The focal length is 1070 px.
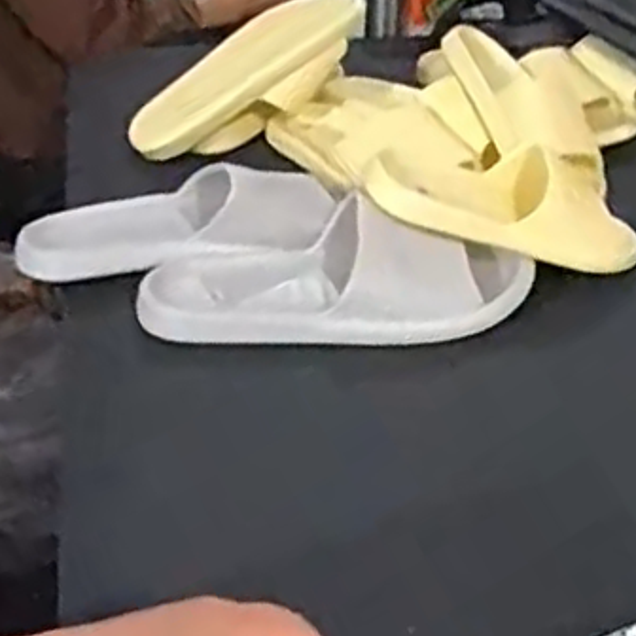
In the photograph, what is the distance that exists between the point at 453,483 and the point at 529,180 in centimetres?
25.2

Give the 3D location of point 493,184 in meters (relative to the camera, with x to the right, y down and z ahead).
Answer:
(0.148, -0.112, 0.883)

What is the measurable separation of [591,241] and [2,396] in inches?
21.88

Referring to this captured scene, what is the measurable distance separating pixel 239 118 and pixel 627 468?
1.661ft

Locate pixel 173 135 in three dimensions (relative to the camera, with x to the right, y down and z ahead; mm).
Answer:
(-135, -173, 1016)

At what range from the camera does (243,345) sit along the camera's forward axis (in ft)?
2.546

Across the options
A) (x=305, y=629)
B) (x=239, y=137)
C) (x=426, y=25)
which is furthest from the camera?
(x=426, y=25)

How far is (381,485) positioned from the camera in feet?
2.676

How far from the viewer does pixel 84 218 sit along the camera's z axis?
88.0 centimetres

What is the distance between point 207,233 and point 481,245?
212mm

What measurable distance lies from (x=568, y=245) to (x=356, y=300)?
184mm

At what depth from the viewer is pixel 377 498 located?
2.687ft

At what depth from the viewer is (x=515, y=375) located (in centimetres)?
78.3

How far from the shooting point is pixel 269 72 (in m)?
1.026

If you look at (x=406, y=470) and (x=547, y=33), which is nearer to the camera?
(x=406, y=470)

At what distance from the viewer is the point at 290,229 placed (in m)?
0.836

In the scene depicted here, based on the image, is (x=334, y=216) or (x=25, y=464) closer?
(x=334, y=216)

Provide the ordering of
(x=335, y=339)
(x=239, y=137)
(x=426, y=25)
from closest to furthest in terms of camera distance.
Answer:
(x=335, y=339) → (x=239, y=137) → (x=426, y=25)

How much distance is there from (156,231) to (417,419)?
0.249 metres

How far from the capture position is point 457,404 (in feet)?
2.596

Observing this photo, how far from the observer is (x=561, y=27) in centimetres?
115.0

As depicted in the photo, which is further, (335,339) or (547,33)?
(547,33)

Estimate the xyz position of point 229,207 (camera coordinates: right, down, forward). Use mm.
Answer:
(-67, -87, 836)
